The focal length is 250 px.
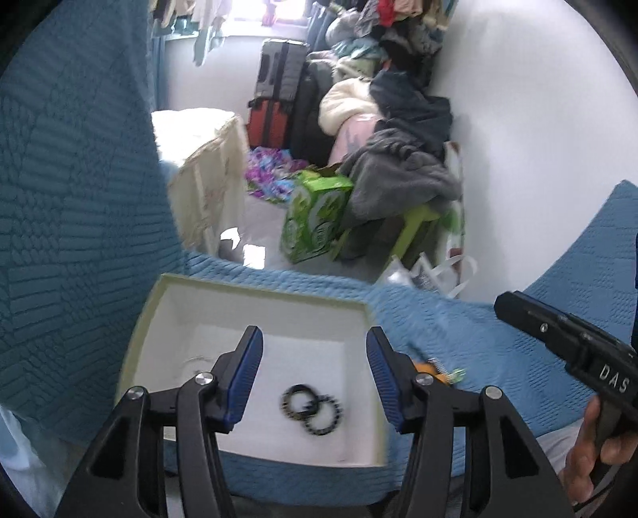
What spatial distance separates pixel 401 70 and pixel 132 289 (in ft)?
5.021

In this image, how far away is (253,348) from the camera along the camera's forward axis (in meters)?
0.105

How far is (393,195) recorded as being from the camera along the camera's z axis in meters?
0.674

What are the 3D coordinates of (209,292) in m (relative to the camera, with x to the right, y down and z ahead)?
(-0.119, 0.028, 0.261)

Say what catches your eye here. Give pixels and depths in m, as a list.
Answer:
- blue bed cover (459, 335): 0.416 m

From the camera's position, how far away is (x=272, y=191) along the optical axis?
4.086 ft

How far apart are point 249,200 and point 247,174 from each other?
172mm

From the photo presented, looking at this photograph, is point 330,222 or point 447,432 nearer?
point 447,432

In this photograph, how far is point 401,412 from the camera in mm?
66

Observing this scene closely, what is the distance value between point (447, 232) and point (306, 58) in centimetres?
128.1

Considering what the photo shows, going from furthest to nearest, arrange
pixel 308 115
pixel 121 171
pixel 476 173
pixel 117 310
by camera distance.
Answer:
pixel 308 115, pixel 476 173, pixel 117 310, pixel 121 171

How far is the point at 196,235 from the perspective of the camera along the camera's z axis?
51.7 centimetres

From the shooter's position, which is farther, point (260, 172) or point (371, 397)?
point (260, 172)

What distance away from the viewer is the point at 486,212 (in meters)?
0.692

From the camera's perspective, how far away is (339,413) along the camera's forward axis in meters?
0.277

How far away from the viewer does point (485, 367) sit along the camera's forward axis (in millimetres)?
378

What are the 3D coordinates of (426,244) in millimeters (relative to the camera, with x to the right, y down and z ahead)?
(438, -91, 893)

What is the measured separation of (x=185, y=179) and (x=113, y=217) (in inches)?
9.53
